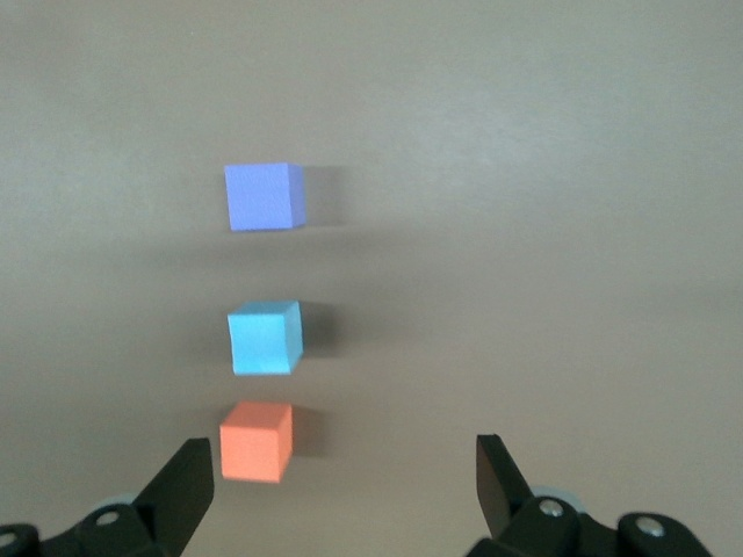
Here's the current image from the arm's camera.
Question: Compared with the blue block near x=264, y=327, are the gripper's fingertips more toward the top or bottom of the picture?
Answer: The gripper's fingertips are closer to the bottom edge than the blue block near x=264, y=327.

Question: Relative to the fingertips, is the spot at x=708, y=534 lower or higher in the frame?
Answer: The spot at x=708, y=534 is lower in the frame.

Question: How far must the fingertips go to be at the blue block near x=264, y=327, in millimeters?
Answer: Distance is 293 mm.

